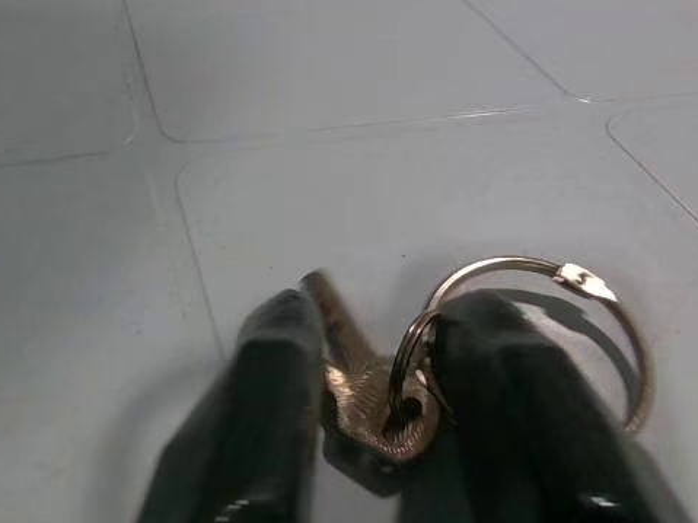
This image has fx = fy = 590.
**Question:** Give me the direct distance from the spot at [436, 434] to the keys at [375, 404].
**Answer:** 13 mm

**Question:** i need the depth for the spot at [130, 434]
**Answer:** 91 mm

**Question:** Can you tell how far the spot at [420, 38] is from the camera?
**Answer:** 177 mm

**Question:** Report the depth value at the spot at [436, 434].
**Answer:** 104 mm

